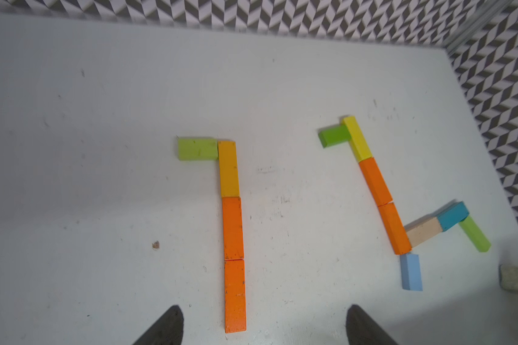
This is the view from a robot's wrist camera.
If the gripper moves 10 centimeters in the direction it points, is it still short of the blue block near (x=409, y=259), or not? yep
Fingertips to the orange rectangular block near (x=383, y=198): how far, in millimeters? ~374 millimeters
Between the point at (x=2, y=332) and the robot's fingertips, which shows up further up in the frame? the robot's fingertips
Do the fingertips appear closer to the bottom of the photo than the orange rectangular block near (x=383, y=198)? yep
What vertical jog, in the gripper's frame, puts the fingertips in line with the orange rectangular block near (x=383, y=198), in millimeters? down: 90 millimeters
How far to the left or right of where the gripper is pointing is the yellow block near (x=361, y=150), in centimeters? right: 20.7 centimeters
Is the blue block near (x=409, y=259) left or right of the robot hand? right
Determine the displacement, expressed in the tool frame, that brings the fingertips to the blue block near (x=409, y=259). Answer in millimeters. right: 277 millimeters, then down: 173 millimeters, then forward: 213 millimeters
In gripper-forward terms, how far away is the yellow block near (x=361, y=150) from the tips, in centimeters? ~32.6 centimeters
